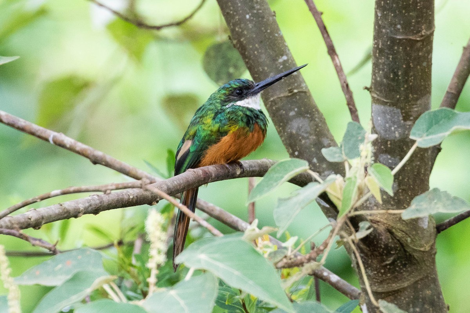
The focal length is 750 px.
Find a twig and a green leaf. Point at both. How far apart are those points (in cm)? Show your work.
Twig: at (184, 209), depth ≈ 61.5 cm
Green leaf: at (61, 267), depth ≈ 61.9 cm
Gap in the image plane ≈ 11.3 cm
Depth gap = 61.9 - 61.5 = 0.4 cm
Straight-line distance = √(gap in the image plane² + depth gap²) = √(11.3² + 0.4²) = 11.3 cm
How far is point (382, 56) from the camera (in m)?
0.836
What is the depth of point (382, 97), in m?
0.855
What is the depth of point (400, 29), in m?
0.811
